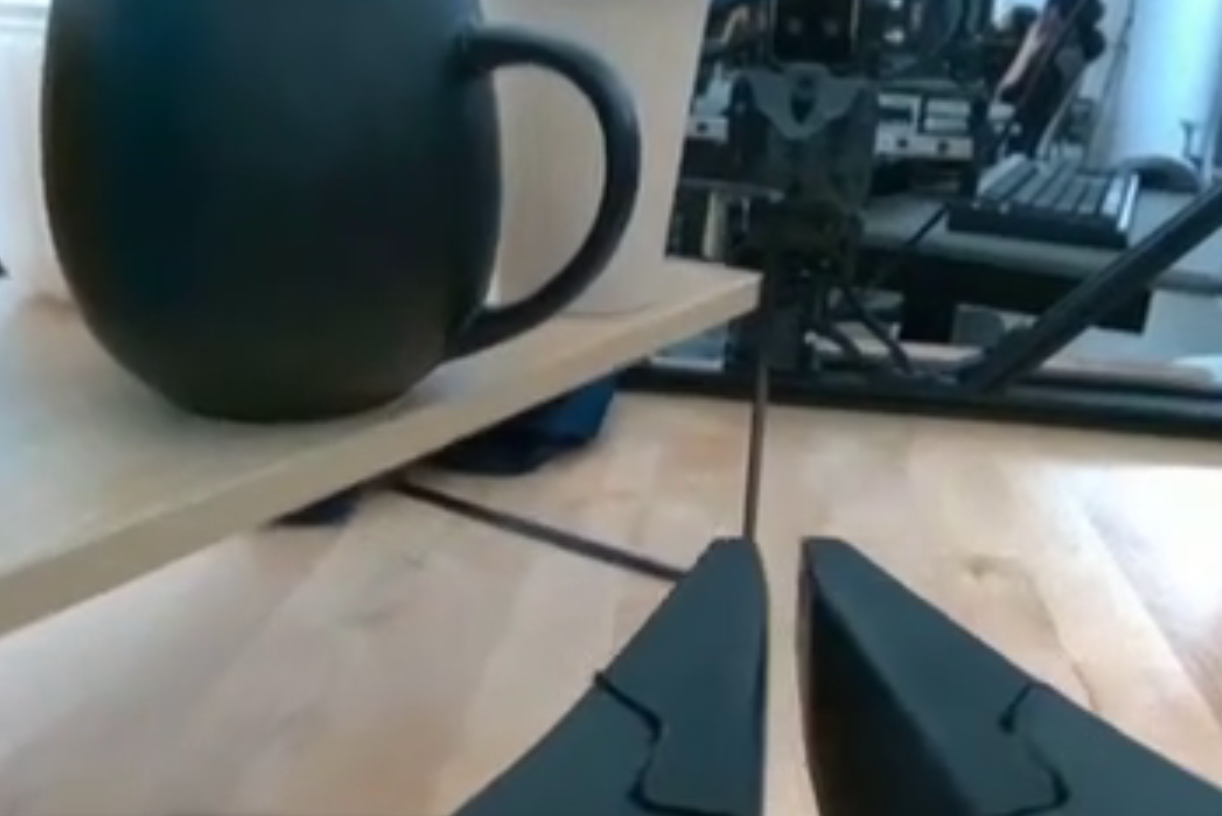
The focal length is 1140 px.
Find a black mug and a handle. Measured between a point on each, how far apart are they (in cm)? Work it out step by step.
Black mug: at (274, 57), depth ~ 22.3 cm
Handle: at (502, 43), depth ~ 25.2 cm
Offset in the image plane ~ 4.2 cm
Depth offset = 25.2 - 22.3 = 2.9 cm
Distance = sqrt(offset in the image plane**2 + depth offset**2) = sqrt(4.2**2 + 2.9**2) = 5.1 cm
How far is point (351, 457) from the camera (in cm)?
26.3
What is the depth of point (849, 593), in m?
0.092
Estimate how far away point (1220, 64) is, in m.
4.024
